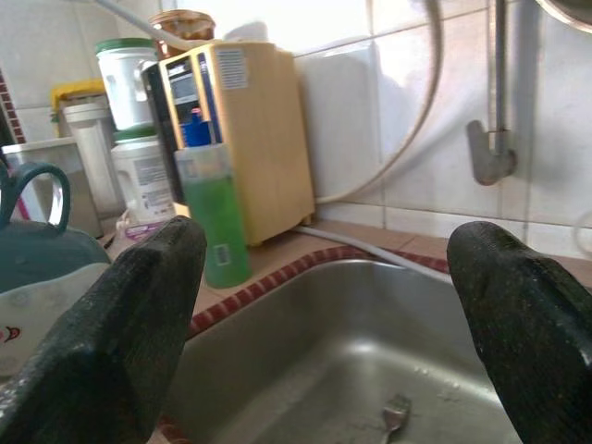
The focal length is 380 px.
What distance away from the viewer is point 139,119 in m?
0.712

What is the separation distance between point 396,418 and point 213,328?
241 mm

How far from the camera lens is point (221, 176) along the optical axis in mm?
428

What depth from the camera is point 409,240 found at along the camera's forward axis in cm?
52.4

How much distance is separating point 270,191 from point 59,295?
400 mm

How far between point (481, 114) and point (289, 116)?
0.263 meters

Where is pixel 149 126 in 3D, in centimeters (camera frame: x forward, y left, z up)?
(72.2, 29.0, 17.1)

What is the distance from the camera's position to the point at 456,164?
0.475 m

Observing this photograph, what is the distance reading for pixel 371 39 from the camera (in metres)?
0.509

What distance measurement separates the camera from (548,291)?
6.5 cm

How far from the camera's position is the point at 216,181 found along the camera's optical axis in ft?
1.396

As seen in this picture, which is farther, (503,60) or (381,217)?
(381,217)

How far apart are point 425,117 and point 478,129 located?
74mm

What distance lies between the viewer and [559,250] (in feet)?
1.382

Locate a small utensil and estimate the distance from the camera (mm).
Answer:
(396, 414), 437 mm

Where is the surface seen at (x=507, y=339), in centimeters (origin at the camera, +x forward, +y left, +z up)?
(7.3, -4.2, -2.5)

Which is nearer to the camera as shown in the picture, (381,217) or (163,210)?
(381,217)

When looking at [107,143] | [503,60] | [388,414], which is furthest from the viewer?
[107,143]
